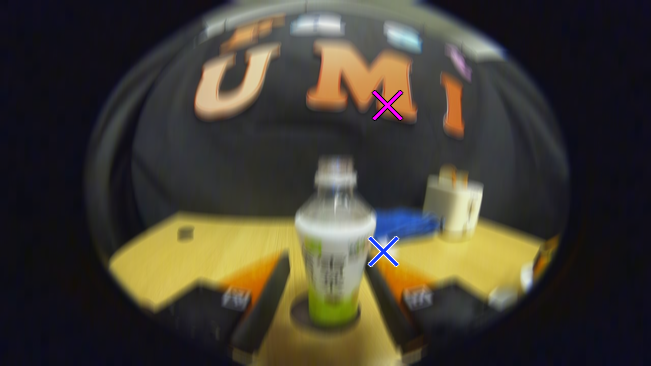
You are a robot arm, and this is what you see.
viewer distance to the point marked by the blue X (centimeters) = 32.8
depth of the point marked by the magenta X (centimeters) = 42.5
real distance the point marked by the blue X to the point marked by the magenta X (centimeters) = 47.0
